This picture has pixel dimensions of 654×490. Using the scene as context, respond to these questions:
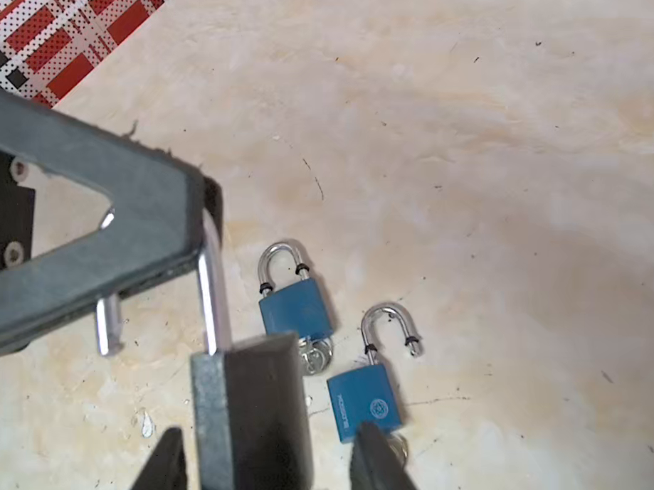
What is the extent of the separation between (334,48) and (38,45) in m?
0.412

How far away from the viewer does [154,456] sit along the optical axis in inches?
3.45

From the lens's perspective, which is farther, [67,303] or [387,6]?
[387,6]

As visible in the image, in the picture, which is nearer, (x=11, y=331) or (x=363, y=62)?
(x=11, y=331)

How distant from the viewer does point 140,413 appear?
0.347 m

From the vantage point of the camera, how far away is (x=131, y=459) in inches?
13.17

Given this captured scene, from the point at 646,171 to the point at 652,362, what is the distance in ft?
0.387

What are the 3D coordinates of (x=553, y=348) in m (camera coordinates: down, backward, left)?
(0.053, -0.306, -0.127)

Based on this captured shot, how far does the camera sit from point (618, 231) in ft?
1.071

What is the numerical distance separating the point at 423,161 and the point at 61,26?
1.721 feet

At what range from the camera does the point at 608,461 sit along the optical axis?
277mm

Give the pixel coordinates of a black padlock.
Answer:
(249, 431)

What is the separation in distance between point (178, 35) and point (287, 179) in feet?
0.947

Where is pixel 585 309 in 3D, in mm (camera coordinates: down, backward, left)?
(33, -311, -148)

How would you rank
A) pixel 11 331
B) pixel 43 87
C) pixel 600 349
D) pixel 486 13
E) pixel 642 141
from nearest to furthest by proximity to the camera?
pixel 11 331
pixel 600 349
pixel 642 141
pixel 486 13
pixel 43 87

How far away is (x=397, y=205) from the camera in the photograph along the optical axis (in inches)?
14.69

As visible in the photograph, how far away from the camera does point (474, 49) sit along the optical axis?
426 mm

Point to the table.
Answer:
(531, 137)

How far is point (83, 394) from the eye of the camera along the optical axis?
36.6 centimetres
